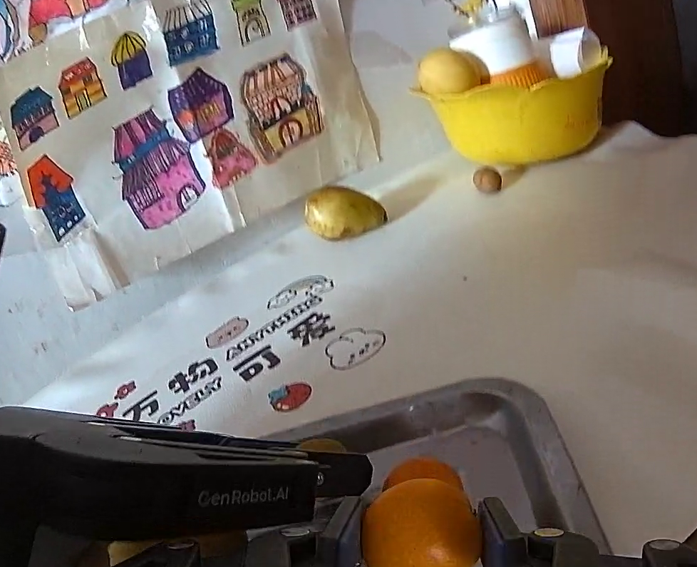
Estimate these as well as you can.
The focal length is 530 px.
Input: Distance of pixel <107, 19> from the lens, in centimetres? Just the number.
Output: 42
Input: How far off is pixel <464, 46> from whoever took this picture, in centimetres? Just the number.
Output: 49
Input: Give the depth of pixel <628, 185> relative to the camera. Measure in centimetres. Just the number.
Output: 42
